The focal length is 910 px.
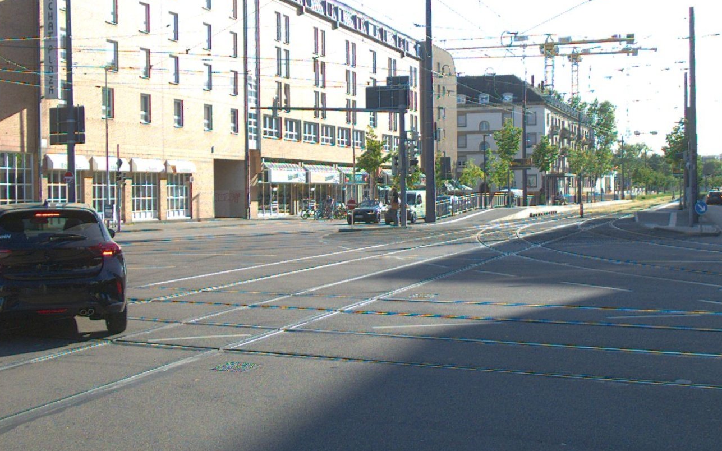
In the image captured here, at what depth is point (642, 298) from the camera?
12436 millimetres

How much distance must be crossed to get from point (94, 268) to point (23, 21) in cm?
4173

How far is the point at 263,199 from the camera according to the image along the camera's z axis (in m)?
74.6

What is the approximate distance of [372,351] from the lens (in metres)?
8.47

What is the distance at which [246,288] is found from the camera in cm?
1361

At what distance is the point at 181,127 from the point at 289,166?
16.1 metres

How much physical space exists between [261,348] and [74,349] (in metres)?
1.71

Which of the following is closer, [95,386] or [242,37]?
[95,386]

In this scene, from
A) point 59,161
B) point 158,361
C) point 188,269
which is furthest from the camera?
point 59,161

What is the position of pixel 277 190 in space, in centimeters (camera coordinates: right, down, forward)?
(-710, -287, 7707)

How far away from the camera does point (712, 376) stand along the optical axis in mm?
7314

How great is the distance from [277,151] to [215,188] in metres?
8.08

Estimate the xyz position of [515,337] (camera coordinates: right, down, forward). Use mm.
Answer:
(1553, 1074, 9131)

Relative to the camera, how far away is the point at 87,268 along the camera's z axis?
944cm

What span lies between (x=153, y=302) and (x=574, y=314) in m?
5.39

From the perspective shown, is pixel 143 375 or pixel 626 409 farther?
pixel 143 375

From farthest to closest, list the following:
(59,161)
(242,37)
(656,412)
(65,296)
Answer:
(242,37)
(59,161)
(65,296)
(656,412)

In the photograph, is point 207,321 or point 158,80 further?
point 158,80

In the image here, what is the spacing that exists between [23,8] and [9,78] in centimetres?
376

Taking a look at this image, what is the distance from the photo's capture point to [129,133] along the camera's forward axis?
183 feet

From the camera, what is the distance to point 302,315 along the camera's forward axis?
10769 mm

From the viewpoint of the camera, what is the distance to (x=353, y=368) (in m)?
7.57

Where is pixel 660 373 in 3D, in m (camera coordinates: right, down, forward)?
(2.46, 1.16, 7.50)
